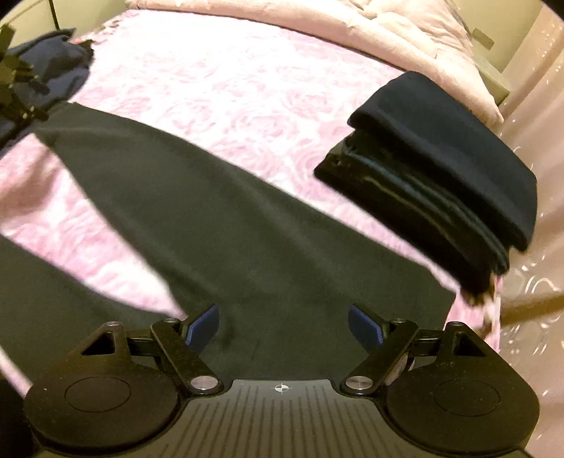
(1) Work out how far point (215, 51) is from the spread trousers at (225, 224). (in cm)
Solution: Around 48.7 centimeters, point to point.
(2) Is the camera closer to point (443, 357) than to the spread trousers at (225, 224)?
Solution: Yes
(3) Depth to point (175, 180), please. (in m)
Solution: Point (175, 180) sits about 0.345 meters away.
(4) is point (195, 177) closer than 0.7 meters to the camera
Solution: Yes
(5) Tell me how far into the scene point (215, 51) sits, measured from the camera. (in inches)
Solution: Point (215, 51) sits about 19.9 inches away.
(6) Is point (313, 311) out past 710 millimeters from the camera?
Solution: No
